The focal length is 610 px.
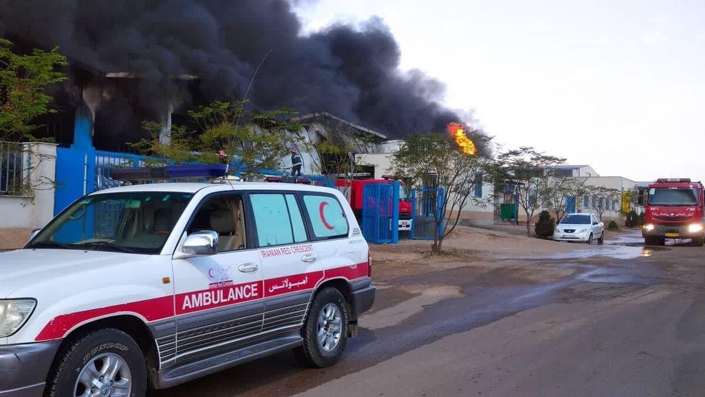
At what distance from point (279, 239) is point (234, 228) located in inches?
17.8

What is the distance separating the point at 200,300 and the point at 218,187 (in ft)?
3.58

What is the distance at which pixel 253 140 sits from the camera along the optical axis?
1183 centimetres

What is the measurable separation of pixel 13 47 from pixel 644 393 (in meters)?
18.0

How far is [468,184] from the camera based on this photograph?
17375 millimetres

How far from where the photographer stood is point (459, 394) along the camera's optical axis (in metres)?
5.14

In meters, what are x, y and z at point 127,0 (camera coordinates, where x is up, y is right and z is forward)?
(6.29, -7.15, 19.31)

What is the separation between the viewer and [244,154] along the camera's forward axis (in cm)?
1177

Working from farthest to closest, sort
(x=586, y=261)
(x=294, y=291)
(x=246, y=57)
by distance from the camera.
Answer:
1. (x=246, y=57)
2. (x=586, y=261)
3. (x=294, y=291)

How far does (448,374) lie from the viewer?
570cm

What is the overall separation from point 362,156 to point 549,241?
882cm

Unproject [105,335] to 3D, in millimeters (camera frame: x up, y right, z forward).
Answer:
(-888, -1599, 3941)

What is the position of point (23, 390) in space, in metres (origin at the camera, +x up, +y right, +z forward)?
(-1.11, -1.90, 3.52)

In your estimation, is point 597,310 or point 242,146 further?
point 242,146

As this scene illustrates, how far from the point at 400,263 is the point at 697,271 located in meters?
6.97

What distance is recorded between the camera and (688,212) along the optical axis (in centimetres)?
2430

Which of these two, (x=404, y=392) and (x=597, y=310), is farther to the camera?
(x=597, y=310)

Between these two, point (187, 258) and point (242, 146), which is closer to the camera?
point (187, 258)

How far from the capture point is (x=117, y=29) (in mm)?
18906

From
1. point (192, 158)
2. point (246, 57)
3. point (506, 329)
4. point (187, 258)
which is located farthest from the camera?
point (246, 57)

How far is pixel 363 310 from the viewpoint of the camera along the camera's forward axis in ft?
21.4

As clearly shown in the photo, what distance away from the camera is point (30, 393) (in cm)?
354

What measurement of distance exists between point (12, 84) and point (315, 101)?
20.8 metres
